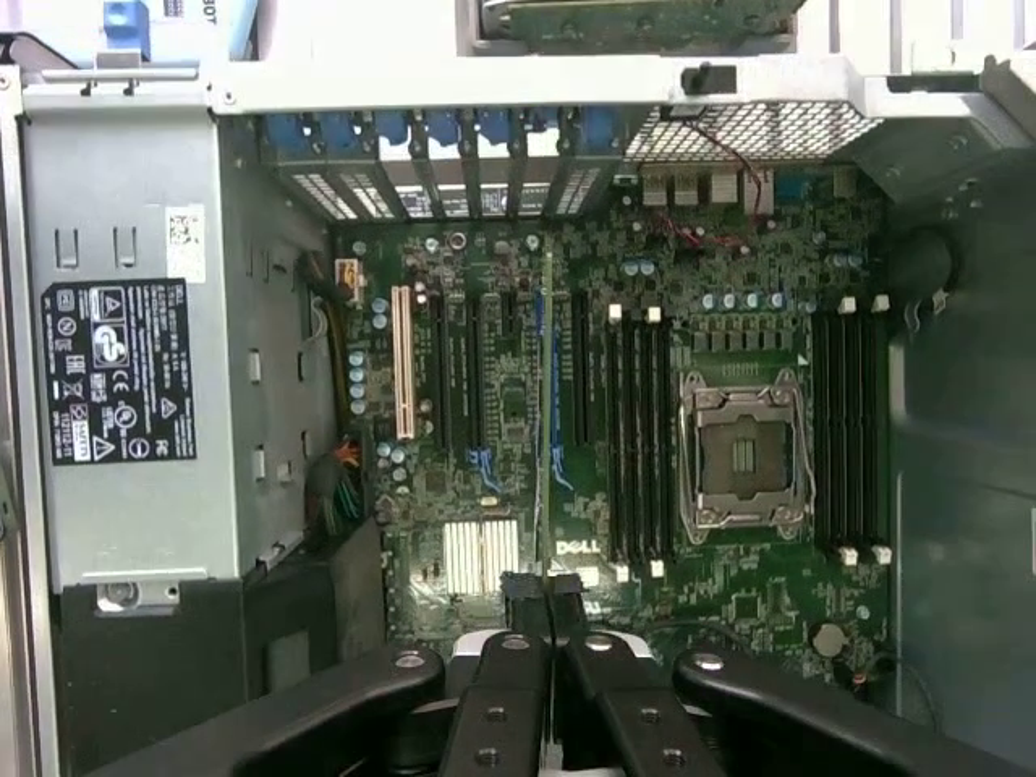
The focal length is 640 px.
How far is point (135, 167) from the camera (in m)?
0.219
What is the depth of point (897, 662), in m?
0.380
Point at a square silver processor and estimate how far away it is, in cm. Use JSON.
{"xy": [747, 473], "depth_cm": 37.7}
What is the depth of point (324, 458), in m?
0.314
